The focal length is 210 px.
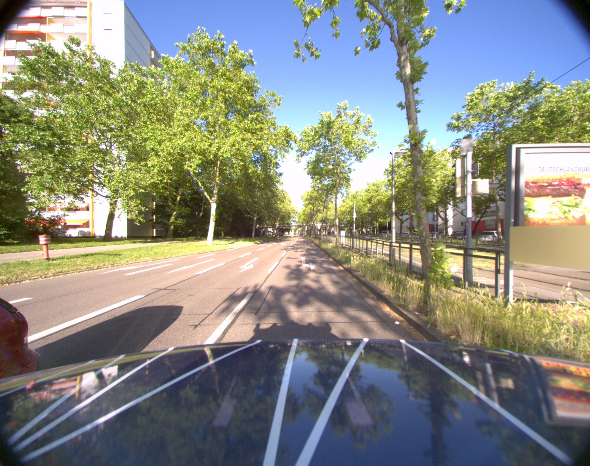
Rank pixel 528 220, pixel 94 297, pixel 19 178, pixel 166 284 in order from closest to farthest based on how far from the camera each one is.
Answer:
pixel 528 220 < pixel 94 297 < pixel 166 284 < pixel 19 178

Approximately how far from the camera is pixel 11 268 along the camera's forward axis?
28.2 ft

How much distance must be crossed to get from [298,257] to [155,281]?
27.3 feet

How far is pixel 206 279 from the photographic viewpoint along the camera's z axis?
8.04 metres

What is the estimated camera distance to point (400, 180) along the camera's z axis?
26.7 meters

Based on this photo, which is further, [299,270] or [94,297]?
[299,270]

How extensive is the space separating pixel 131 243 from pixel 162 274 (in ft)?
50.2

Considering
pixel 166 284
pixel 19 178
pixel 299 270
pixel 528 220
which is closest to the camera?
pixel 528 220

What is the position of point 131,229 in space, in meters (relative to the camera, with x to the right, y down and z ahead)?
(-28.52, -1.07, 35.88)

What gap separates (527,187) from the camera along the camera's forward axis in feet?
10.0

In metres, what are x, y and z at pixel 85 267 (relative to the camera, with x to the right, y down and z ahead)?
(-10.07, 1.56, 9.92)

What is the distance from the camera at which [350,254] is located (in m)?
12.7

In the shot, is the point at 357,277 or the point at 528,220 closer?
the point at 528,220

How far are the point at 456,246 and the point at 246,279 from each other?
16269mm

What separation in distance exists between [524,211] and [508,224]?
26cm

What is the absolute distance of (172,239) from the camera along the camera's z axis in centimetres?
3085

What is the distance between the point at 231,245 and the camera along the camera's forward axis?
2661 cm

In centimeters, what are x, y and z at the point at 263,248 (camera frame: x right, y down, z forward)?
(-368, 149, 2370)

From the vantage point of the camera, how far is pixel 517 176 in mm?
3174

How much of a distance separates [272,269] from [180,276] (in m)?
3.90

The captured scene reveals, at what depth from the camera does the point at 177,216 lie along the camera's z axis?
37.2m

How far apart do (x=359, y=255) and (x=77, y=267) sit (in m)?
13.9

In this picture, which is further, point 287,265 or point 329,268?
point 287,265
